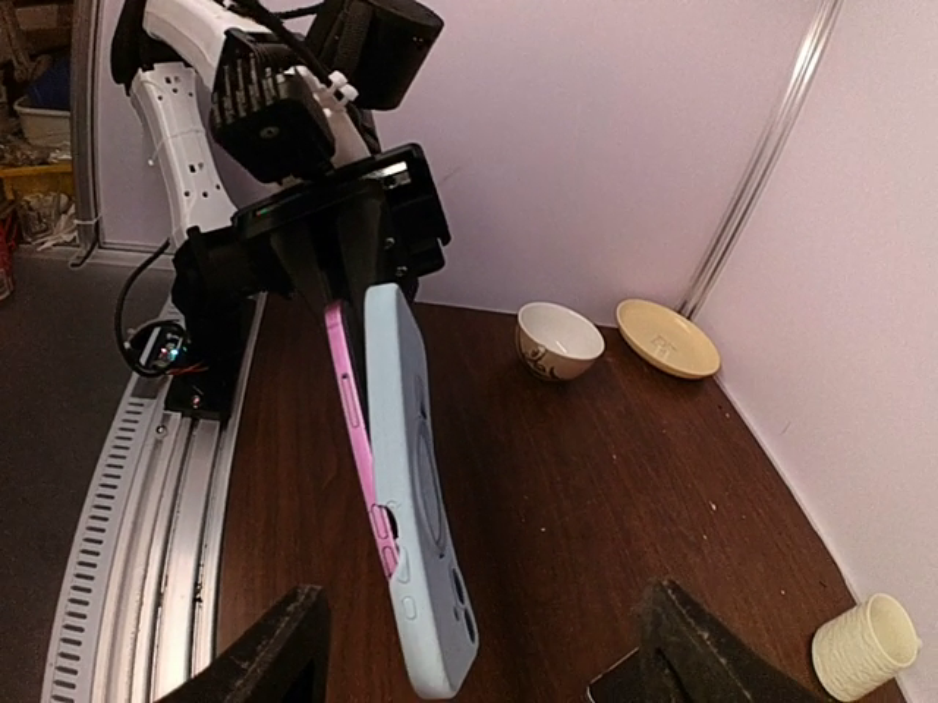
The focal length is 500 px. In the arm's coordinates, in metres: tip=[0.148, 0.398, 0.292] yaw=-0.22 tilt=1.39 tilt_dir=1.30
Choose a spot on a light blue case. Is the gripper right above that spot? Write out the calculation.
Light blue case: at (437, 633)
Going straight down, the gripper lands at: (428, 689)
Error right in the picture ≈ 0.000 m
Error up in the picture ≈ 0.016 m
Picture right, in the arm's axes = (cos(yaw), sin(yaw)) = (cos(-0.22), sin(-0.22)) = (0.976, -0.218)
Picture up, in the arm's axes = (-sin(yaw), cos(yaw)) = (0.218, 0.976)
Move = error right × picture right + error up × picture up = 0.000 × (0.976, -0.218) + 0.016 × (0.218, 0.976) = (0.003, 0.016) m
Goal = tip + move = (0.148, 0.398) + (0.003, 0.016) = (0.151, 0.414) m
Distance to move = √(0.003² + 0.016²) = 0.016 m
Lined up (within 0.02 m)? 0.016 < 0.02, so yes
